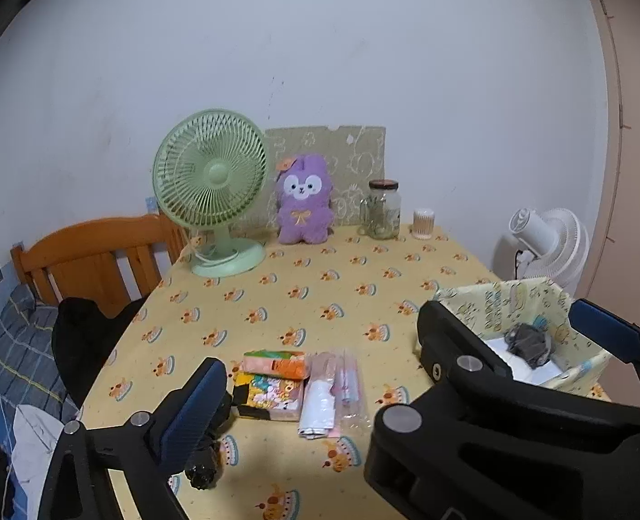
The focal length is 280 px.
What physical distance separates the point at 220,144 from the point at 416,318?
0.43m

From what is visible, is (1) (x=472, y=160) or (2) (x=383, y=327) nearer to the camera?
(2) (x=383, y=327)

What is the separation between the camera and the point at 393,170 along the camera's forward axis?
731 millimetres

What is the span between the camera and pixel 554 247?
24.64 inches

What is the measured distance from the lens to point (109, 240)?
0.70 m

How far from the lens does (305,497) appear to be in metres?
0.18

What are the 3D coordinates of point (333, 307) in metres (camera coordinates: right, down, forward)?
(0.021, 0.075, 0.438)

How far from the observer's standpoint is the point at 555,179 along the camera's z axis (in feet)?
2.45

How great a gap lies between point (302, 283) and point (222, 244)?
214 millimetres

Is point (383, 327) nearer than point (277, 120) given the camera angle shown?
Yes

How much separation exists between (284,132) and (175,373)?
60.2cm

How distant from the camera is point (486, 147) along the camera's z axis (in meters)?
0.70

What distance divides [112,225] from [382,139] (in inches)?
32.57

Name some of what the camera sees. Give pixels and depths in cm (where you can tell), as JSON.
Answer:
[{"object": "fabric bin", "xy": [497, 298], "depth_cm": 28.9}, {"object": "glass jar", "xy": [382, 209]}, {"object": "orange tissue pack", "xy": [277, 362], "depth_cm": 27.2}, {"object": "flat cartoon-printed pack", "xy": [270, 395], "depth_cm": 26.2}, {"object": "crinkly clear sleeve", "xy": [352, 392]}, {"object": "table", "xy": [316, 282], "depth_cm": 51.2}]

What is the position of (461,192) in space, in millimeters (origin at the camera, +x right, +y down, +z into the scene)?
(432, -215, 766)

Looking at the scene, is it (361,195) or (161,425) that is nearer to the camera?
(161,425)

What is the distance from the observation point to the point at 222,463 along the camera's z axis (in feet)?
0.68

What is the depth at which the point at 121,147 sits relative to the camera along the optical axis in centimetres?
61.9
